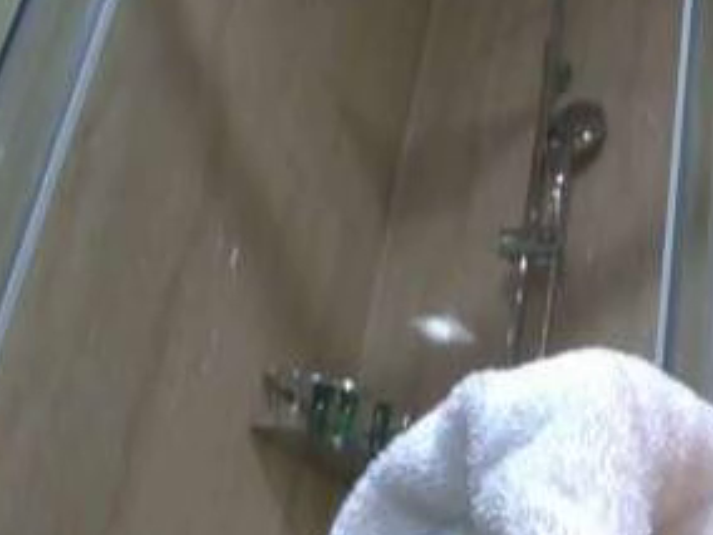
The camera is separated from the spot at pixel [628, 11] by 1404 mm.
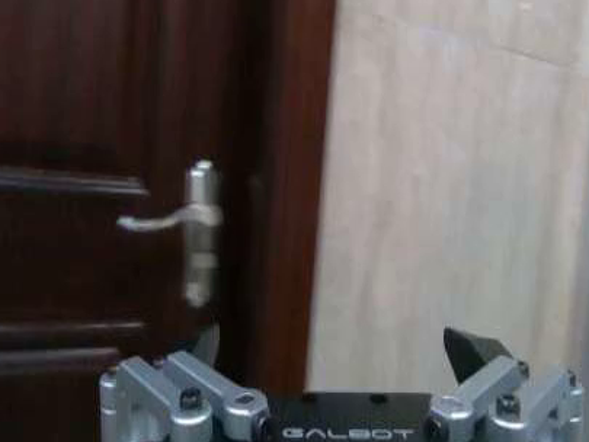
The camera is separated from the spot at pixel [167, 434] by 137 mm.
